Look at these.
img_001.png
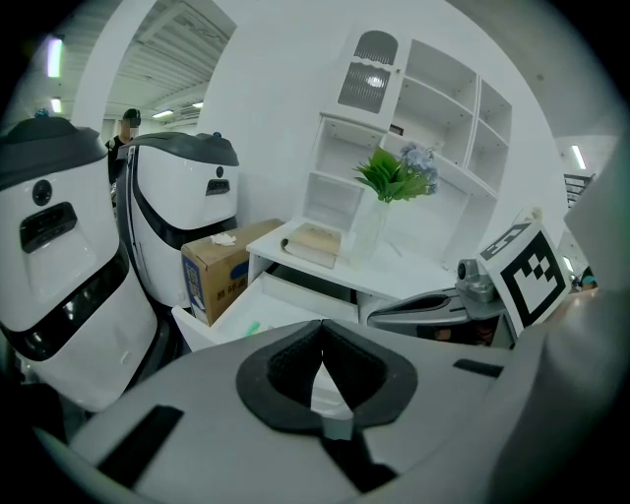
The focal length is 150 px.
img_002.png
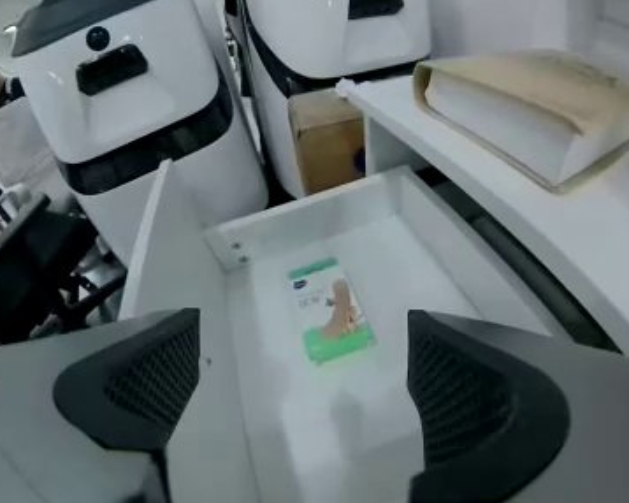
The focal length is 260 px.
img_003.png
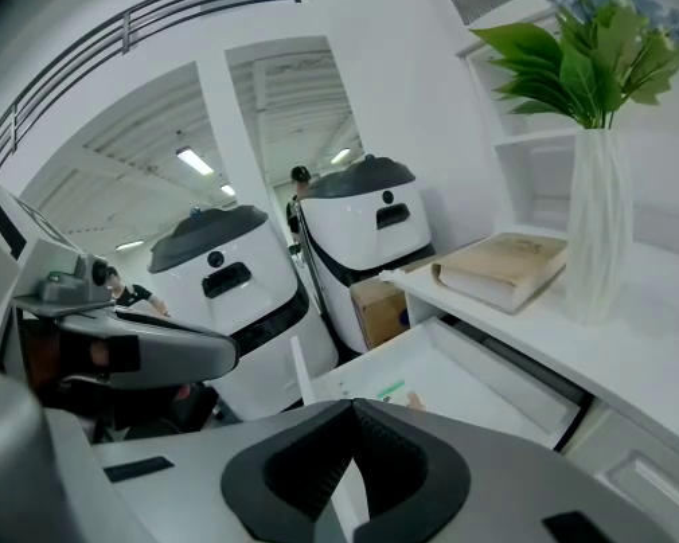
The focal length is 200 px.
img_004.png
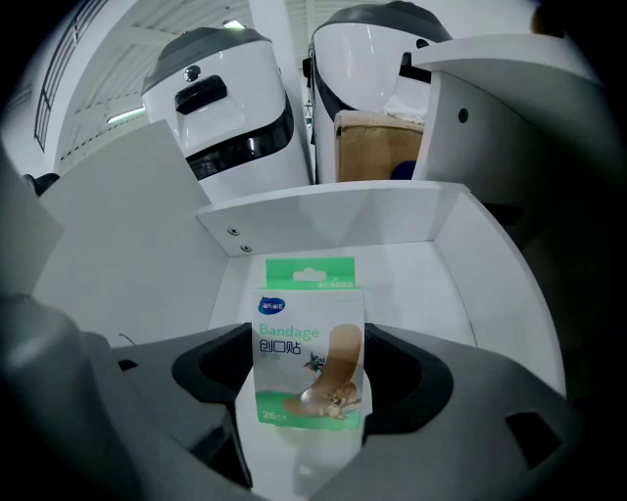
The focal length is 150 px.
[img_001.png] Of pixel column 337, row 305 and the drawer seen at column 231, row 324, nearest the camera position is the drawer seen at column 231, row 324.
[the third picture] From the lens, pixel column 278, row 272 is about 75 centimeters away.
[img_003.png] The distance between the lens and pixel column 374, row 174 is 74 centimeters.
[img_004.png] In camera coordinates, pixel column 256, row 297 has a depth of 8 centimeters.
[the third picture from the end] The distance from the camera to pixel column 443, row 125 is 20 centimeters.
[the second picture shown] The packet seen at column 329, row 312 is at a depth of 32 centimeters.
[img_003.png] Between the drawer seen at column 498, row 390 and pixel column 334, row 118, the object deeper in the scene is pixel column 334, row 118.
